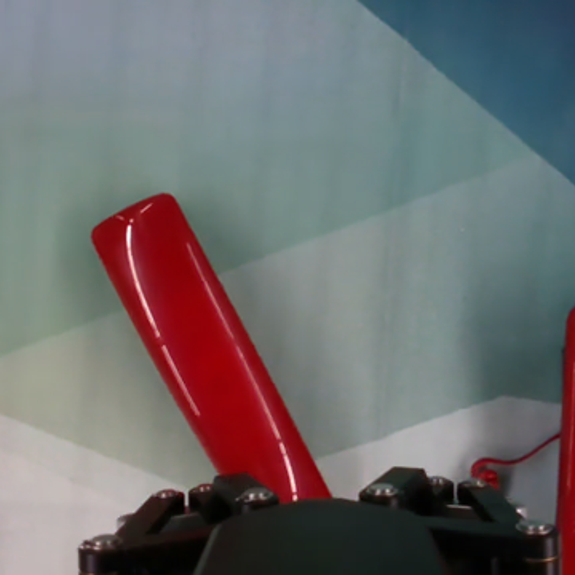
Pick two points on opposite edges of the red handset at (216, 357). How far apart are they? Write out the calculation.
Actual span ≈ 4.7 cm
Edge pixels: (167, 384), (249, 340)
Span in the image = √((249 - 167)² + (384 - 340)²) = 93 px
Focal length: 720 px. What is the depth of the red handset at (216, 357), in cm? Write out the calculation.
Distance = focal length × actual span / span in the image = 720 × 4.7 / 93 = 36.4 cm
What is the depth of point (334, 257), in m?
0.398
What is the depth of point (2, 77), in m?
0.375
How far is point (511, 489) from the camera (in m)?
0.418
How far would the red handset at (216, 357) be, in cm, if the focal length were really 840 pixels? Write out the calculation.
Distance = focal length × actual span / span in the image = 840 × 4.7 / 93 = 42.5 cm
